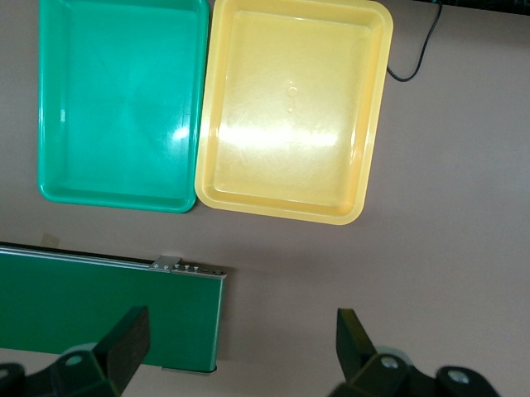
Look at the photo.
Operator: Is the gripper going to be short of the yellow tray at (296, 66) even after moving 200 millimetres in the direction it points?
Robot: yep
Operator: how do i move the hand so it points straight at the yellow tray, left/right and up/down
A rough figure will do. Reply in plain English.
Robot: About 61 millimetres right and 228 millimetres up.
